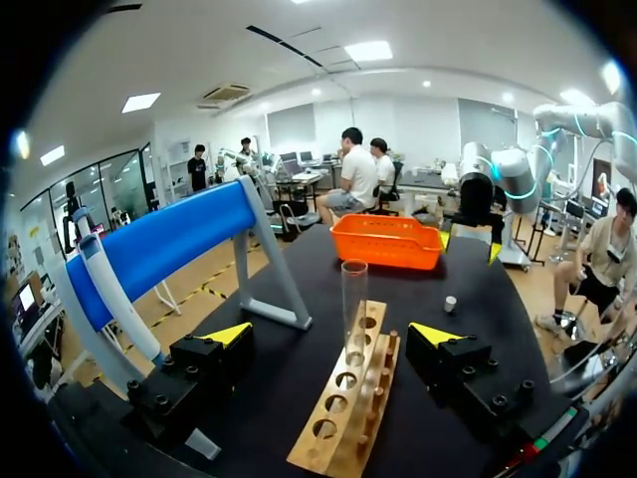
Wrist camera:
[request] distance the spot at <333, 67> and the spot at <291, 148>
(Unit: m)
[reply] About 3.21 m.
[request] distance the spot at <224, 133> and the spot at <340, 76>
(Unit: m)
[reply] About 3.34 m.
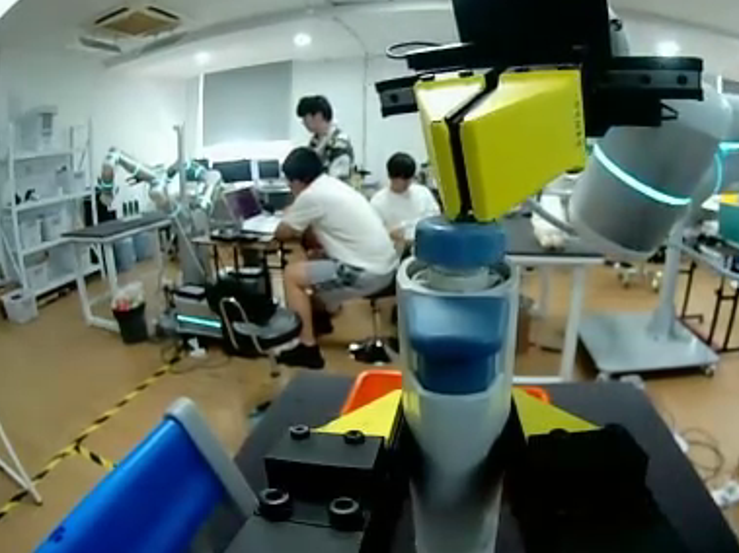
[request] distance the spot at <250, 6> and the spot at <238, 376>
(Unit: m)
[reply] About 3.23 m.
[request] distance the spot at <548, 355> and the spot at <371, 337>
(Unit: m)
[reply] About 1.14 m.
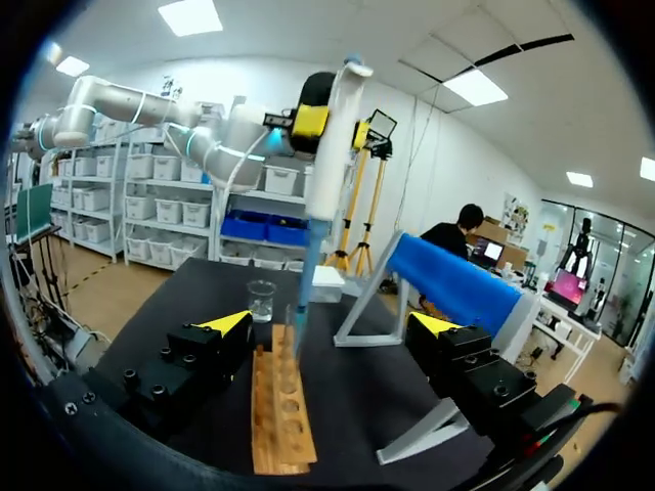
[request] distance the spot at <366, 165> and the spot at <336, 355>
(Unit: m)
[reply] About 2.32 m.
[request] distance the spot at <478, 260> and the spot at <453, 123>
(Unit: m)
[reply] About 2.13 m.
